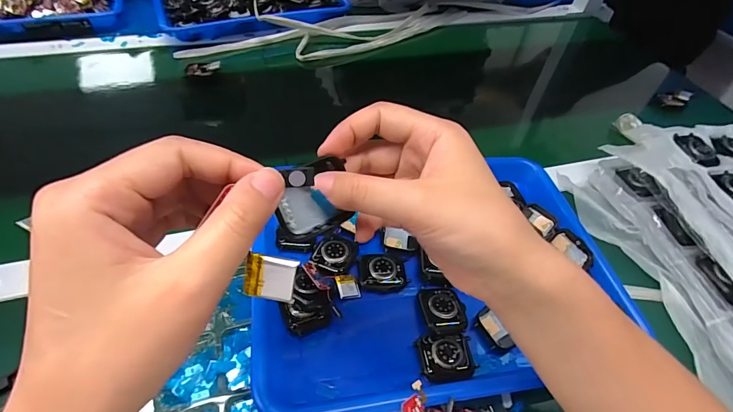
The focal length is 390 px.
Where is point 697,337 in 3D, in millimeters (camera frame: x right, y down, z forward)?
(293, 117, 347)

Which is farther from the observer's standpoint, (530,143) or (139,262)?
(530,143)

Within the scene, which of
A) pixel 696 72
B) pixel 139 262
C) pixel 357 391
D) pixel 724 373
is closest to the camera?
pixel 139 262

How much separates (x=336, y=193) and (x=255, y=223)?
0.057 m

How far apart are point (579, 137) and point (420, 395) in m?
1.019

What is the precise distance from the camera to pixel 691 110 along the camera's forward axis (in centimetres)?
56.7

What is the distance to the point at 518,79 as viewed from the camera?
96.1cm

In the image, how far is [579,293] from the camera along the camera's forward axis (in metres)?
0.198

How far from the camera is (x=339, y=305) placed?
328mm

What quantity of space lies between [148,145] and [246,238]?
4.8cm

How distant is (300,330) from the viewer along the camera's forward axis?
1.000 ft

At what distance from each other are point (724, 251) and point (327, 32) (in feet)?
1.950

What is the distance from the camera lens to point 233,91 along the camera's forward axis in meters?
1.078

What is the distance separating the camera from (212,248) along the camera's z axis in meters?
0.131

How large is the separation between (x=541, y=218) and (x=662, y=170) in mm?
126

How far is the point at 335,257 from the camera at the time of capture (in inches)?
13.80

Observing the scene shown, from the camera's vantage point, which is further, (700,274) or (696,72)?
(696,72)

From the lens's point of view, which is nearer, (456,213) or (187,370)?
(456,213)

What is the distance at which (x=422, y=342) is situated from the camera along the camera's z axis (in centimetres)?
31.1

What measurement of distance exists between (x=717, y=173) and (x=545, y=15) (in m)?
0.524

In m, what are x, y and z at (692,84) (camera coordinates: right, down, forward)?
(0.823, -0.308, 0.988)

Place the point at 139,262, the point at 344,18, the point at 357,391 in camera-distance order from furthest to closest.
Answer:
the point at 344,18 > the point at 357,391 > the point at 139,262

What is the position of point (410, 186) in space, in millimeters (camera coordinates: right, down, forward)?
(21, -9, 187)
